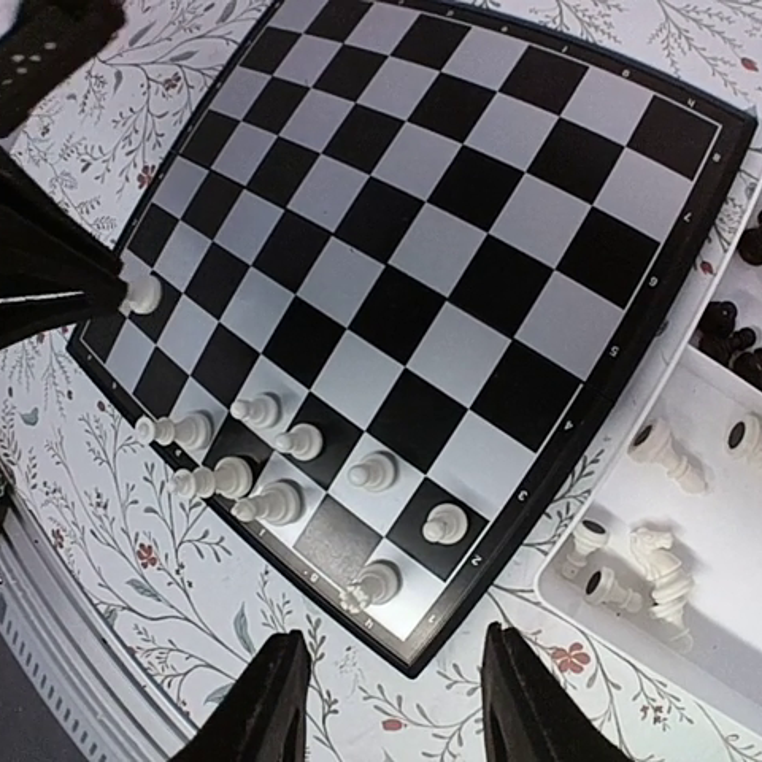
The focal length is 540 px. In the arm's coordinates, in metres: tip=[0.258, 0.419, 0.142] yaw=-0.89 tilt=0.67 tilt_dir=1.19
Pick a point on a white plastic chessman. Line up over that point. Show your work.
White plastic chessman: at (589, 538)
Going straight down, the gripper lands at: (499, 548)
Offset right in the picture ≈ 0.035 m
Offset up in the picture ≈ 0.003 m
Picture right, in the arm's axes = (cos(yaw), sin(yaw)) = (cos(-0.89), sin(-0.89)) = (0.629, -0.777)
Picture up, in the arm's axes = (-sin(yaw), cos(yaw)) = (0.777, 0.629)
Move = offset right × picture right + offset up × picture up = 0.035 × (0.629, -0.777) + 0.003 × (0.777, 0.629) = (0.024, -0.025) m
Target = tip + move = (0.258, 0.419) + (0.024, -0.025) = (0.282, 0.394) m
Length of the move = √(0.024² + (-0.025)²) = 0.035 m
Lined up before the move (within 0.02 m)? 0.035 ≥ 0.02, so no
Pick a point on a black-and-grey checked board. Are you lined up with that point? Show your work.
Black-and-grey checked board: at (423, 223)
Going straight down, the gripper lands at: (499, 548)
Offset right in the picture ≈ -0.026 m
Offset up in the picture ≈ 0.135 m
Picture right, in the arm's axes = (cos(yaw), sin(yaw)) = (cos(-0.89), sin(-0.89)) = (0.629, -0.777)
Picture up, in the arm's axes = (-sin(yaw), cos(yaw)) = (0.777, 0.629)
Move = offset right × picture right + offset up × picture up = -0.026 × (0.629, -0.777) + 0.135 × (0.777, 0.629) = (0.089, 0.105) m
Target = tip + move = (0.258, 0.419) + (0.089, 0.105) = (0.347, 0.524) m
Length of the move = √(0.089² + 0.105²) = 0.138 m
Lined up (within 0.02 m)? 0.138 ≥ 0.02, so no
